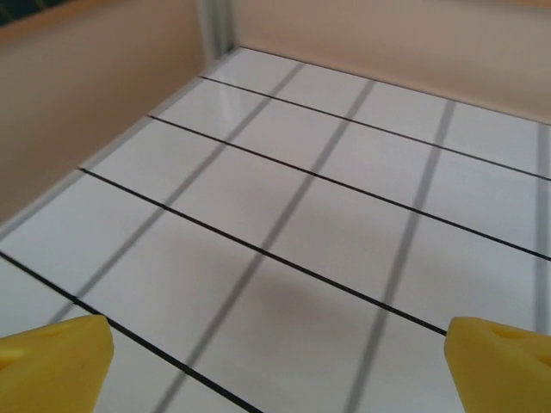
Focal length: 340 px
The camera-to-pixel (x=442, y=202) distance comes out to 30.5 cm.
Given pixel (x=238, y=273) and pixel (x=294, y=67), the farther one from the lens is pixel (x=294, y=67).
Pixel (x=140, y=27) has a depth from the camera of 39.9 cm.
